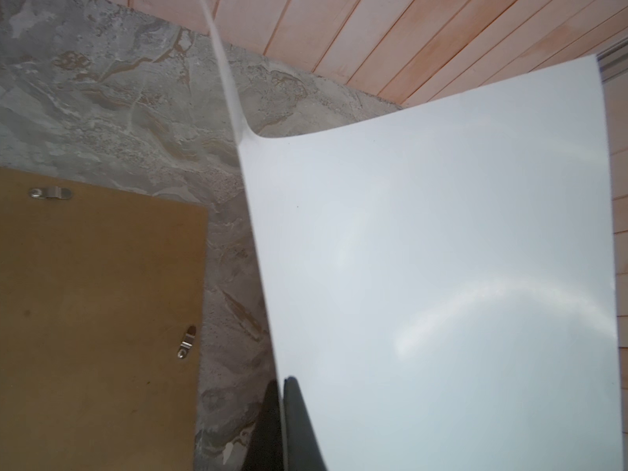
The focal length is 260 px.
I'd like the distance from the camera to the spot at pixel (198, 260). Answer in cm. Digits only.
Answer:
21.1
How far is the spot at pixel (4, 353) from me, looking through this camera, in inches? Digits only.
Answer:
5.1
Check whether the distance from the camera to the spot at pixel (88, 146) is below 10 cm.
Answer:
No
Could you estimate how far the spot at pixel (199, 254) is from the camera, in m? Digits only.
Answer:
0.212
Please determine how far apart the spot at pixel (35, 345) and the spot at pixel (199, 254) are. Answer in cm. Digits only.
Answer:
11.2
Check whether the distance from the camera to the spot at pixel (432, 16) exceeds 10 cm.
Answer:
Yes
